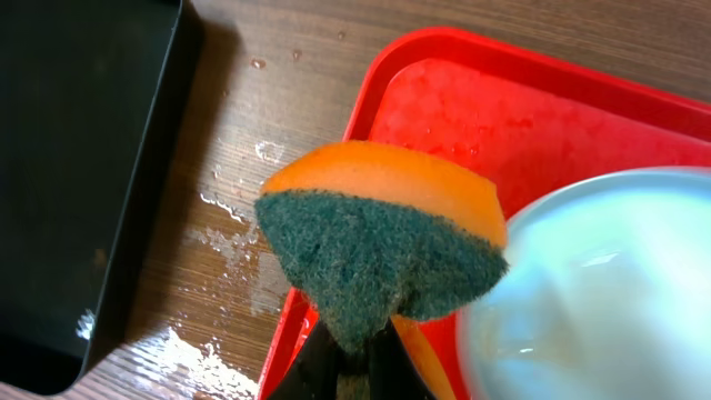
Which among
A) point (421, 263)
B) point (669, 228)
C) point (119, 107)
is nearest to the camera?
point (421, 263)

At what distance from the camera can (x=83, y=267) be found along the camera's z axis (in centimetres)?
25.1

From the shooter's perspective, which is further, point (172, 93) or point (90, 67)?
point (90, 67)

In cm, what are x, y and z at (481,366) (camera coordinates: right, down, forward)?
(7.6, 10.0, 21.8)

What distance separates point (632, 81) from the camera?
0.23 metres

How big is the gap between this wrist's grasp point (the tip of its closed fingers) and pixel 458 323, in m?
0.15

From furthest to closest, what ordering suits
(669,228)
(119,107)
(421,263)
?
(119,107), (669,228), (421,263)

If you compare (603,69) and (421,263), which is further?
(603,69)

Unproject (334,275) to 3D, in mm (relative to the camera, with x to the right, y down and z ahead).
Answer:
(-5, 16, 77)

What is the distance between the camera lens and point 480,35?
220mm

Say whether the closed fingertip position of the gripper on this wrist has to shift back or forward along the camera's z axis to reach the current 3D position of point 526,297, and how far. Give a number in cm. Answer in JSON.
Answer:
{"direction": "forward", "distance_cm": 12.3}

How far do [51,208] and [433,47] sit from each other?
0.29 metres

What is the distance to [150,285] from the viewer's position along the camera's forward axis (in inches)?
9.86

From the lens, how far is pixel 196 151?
0.25 m

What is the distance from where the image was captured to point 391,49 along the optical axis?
0.22m

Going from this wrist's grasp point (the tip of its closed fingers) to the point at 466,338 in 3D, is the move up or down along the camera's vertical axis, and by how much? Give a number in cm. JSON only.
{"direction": "down", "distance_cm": 4.9}

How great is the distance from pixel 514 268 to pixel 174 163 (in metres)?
0.23

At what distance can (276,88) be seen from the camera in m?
0.25

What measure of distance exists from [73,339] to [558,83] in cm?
36.8

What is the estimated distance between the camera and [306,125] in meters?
0.24

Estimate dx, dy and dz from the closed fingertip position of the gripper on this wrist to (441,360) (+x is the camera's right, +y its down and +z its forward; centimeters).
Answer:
(5.6, 6.9, 13.6)

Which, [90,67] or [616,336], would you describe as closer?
[616,336]

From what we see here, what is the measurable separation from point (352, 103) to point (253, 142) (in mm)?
72

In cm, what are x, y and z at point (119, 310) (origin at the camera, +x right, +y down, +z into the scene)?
(-15.6, 7.2, 23.5)

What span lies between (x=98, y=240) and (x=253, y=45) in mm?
175

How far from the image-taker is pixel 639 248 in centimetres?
21.0
